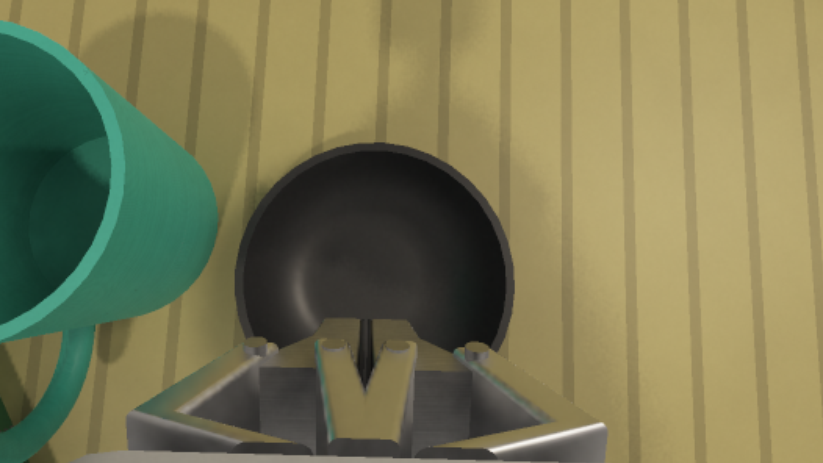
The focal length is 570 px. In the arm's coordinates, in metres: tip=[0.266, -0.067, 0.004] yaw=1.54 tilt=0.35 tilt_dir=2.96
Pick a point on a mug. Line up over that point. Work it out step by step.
Mug: at (10, 215)
Going straight down, the gripper lands at: (353, 331)
Error right in the image ≈ -0.126 m
Error up in the image ≈ 0.040 m
Image right, in the arm's axes = (cos(yaw), sin(yaw)) = (cos(1.54), sin(1.54)) = (0.031, 1.000)
Image up, in the arm's axes = (-sin(yaw), cos(yaw)) = (-1.000, 0.031)
Move = error right × image right + error up × image up = -0.126 × (0.031, 1.000) + 0.040 × (-1.000, 0.031) = (-0.044, -0.125) m
Target = tip + move = (0.266, -0.067) + (-0.044, -0.125) = (0.222, -0.192) m
Length of the move = √((-0.044)² + (-0.125)²) = 0.133 m
Already lined up (within 0.02 m)? 0.133 ≥ 0.02, so no
